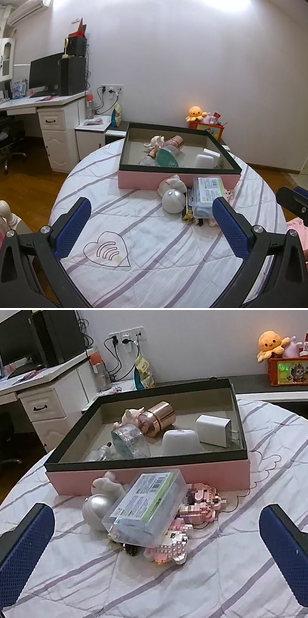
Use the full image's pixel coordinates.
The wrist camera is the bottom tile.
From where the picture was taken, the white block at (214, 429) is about 35.7 centimeters away.
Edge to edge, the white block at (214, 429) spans 5.7 centimeters.
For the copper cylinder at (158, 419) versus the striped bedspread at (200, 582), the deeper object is the copper cylinder.
